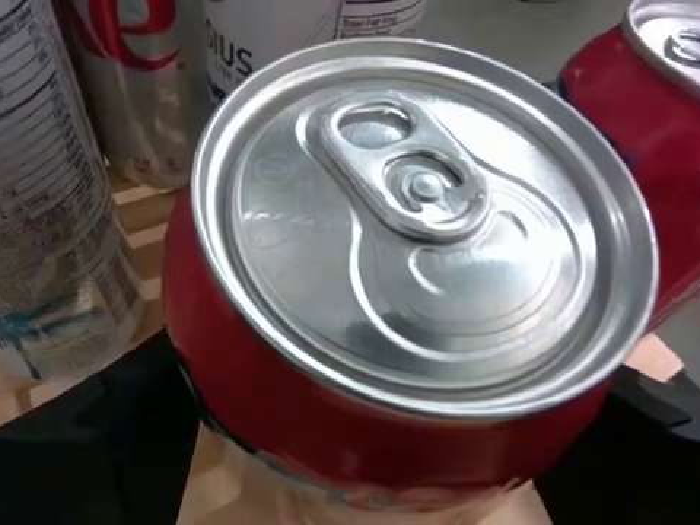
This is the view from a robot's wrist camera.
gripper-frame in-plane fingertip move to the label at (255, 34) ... 25 millimeters to the left; 66 millimeters up
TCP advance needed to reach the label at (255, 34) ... 23 millimeters
